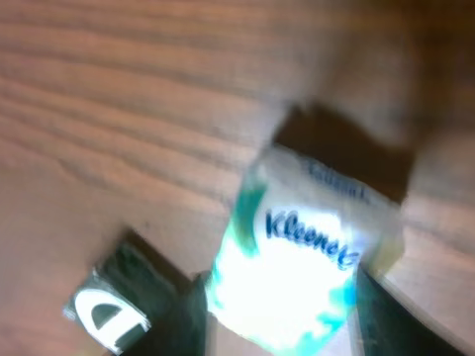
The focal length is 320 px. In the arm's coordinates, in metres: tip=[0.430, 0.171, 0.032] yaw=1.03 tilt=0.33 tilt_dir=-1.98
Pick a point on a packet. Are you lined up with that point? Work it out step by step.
Packet: pixel (312, 225)
Going straight down, the gripper lands at: (270, 294)
Gap right in the picture ≈ 0.010 m
Gap up in the picture ≈ 0.024 m
Picture right, in the arm's axes = (cos(yaw), sin(yaw)) = (cos(1.03), sin(1.03)) = (0.515, 0.857)
Picture up, in the arm's axes = (-sin(yaw), cos(yaw)) = (-0.857, 0.515)
Move = gap right · picture right + gap up · picture up = 0.010 · (0.515, 0.857) + 0.024 · (-0.857, 0.515) = (-0.015, 0.021) m
Goal = tip + move = (0.430, 0.171) + (-0.015, 0.021) = (0.415, 0.192) m
Length of the move = √((-0.015)² + 0.021²) = 0.026 m
Lined up (within 0.02 m)? 0.026 ≥ 0.02, so no
